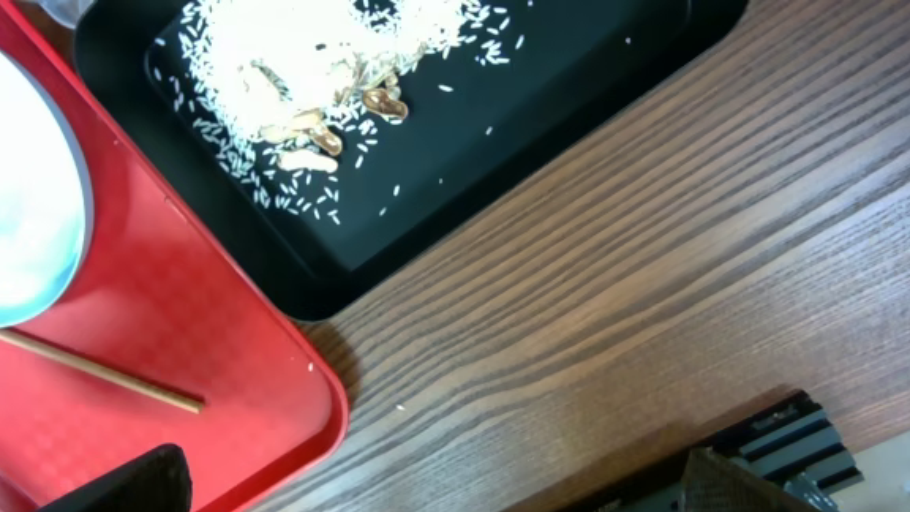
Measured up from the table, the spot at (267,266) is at 1.5 centimeters.
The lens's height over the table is 28.9 centimeters.
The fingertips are 21.2 centimeters off the table.
